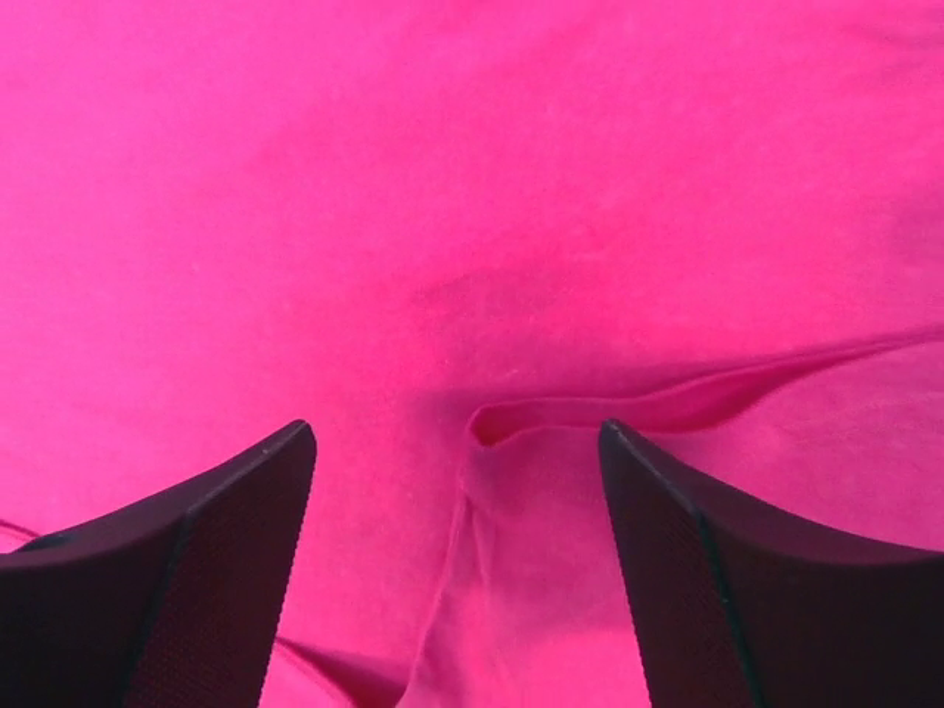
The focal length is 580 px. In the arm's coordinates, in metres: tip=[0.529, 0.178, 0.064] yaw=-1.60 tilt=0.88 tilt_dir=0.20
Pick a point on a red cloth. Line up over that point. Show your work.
Red cloth: pixel (453, 235)
Where the gripper would land: (489, 415)
Error right in the image ~ -0.011 m
Error up in the image ~ 0.058 m
Image right, in the arm's axes = (cos(yaw), sin(yaw)) = (cos(-1.60), sin(-1.60)) = (-0.029, -1.000)
Image up, in the arm's axes = (-sin(yaw), cos(yaw)) = (1.000, -0.029)
Move = error right * image right + error up * image up = -0.011 * (-0.029, -1.000) + 0.058 * (1.000, -0.029) = (0.058, 0.009) m
New position = tip + move = (0.529, 0.178) + (0.058, 0.009) = (0.587, 0.187) m
Length of the move = sqrt(0.058**2 + 0.009**2) = 0.059 m
Lined up already (within 0.02 m)? 0.059 >= 0.02, so no
